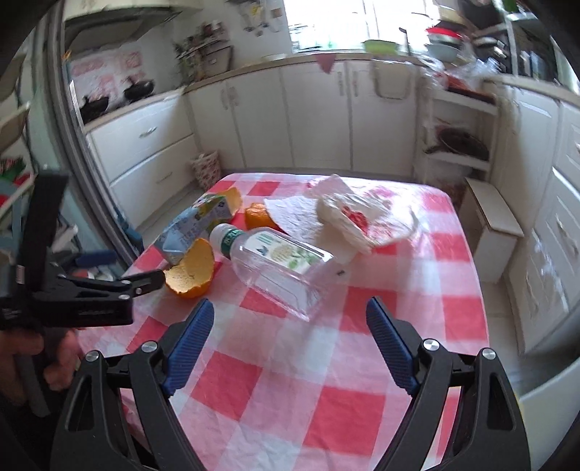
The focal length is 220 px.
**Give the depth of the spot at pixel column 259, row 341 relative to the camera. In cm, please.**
19.8 cm

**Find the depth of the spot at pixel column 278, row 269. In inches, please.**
7.6 in

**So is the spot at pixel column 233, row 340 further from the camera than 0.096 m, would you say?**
yes

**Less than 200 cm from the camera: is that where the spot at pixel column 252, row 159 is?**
yes

